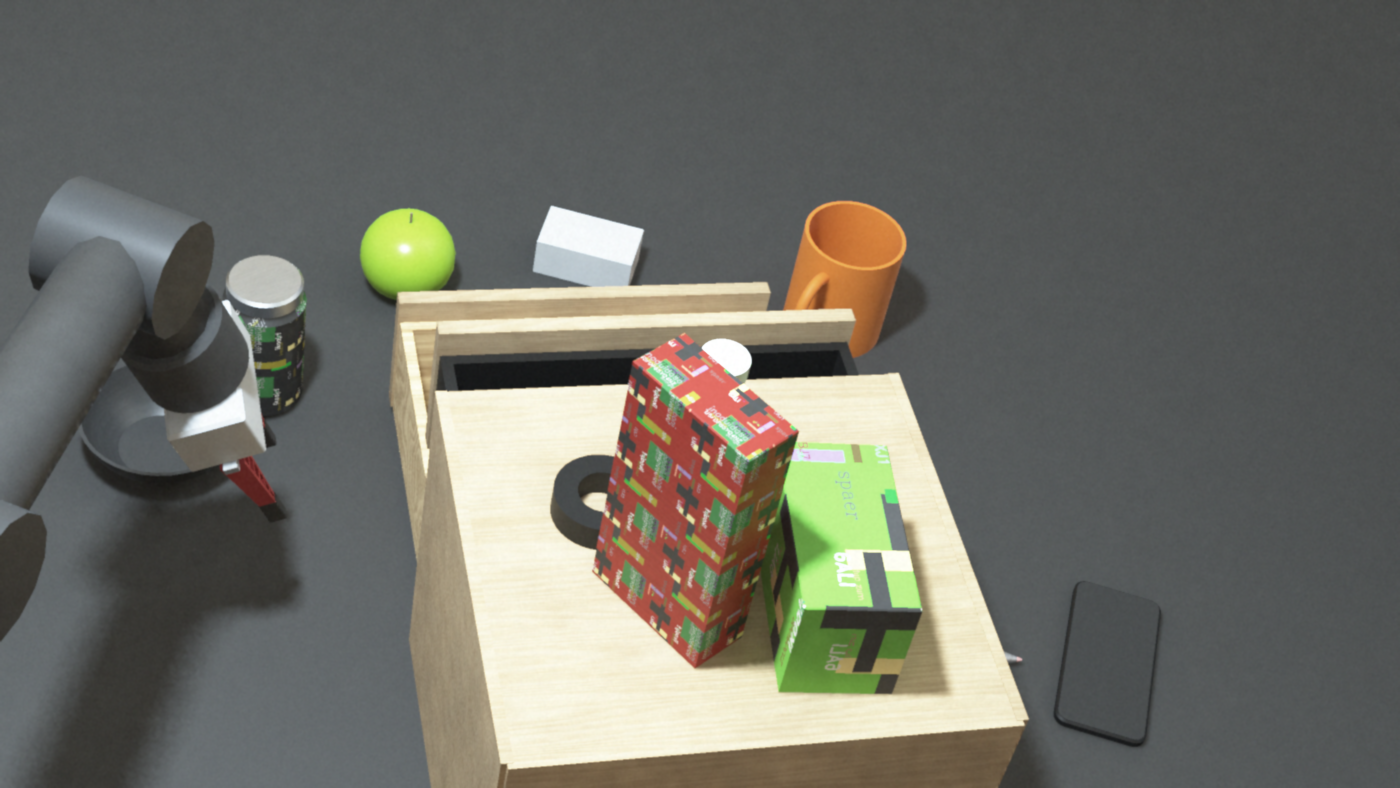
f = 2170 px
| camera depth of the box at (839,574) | 123 cm |
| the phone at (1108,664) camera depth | 165 cm |
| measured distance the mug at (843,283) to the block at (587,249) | 22 cm |
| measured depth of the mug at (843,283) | 179 cm |
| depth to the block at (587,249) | 184 cm |
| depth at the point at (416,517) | 160 cm |
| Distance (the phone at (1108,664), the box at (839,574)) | 49 cm |
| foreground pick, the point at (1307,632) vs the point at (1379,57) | the point at (1307,632) |
